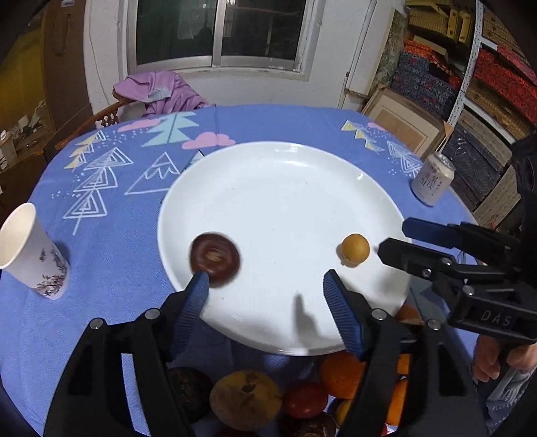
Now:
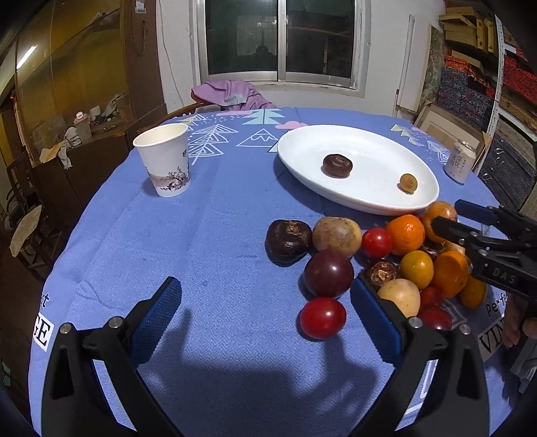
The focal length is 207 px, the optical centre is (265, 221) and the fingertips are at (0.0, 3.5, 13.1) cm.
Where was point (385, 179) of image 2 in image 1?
[324, 232]
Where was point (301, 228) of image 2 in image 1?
[195, 389]
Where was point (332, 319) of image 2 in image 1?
out of view
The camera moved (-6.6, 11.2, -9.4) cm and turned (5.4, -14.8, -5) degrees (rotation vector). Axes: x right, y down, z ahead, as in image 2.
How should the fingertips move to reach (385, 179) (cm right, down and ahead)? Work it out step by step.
Match in image 1: (324, 232)
Lens distortion: too large to triangulate
Estimated depth ≈ 27.7 cm
Right of the camera ≈ 18.6 cm
Down from the camera ≈ -6.6 cm
From the fingertips = (right, down, depth) − fingertips = (18.6, -6.6, 27.7) − (0.0, 3.5, 13.1) = (18.6, -10.1, 14.6) cm
Between the fingers? no
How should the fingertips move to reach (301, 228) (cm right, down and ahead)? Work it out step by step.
Match in image 1: (195, 389)
Lens distortion: too large to triangulate
Estimated depth ≈ 19.1 cm
Right of the camera = (x − centre x) × depth ÷ focal length = (301 − 265) × 19.1 ÷ 207 = 3.3 cm
Down from the camera = (y − centre y) × depth ÷ focal length = (228 − 221) × 19.1 ÷ 207 = 0.6 cm
From the fingertips = (right, down, depth) − fingertips = (3.3, 0.6, 19.1) − (0.0, 3.5, 13.1) = (3.3, -2.9, 6.0) cm
Between the fingers? no
